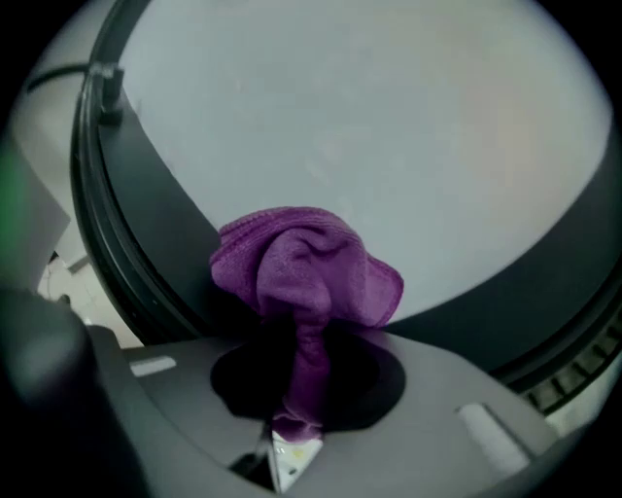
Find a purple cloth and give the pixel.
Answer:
(300, 267)

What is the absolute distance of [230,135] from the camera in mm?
88
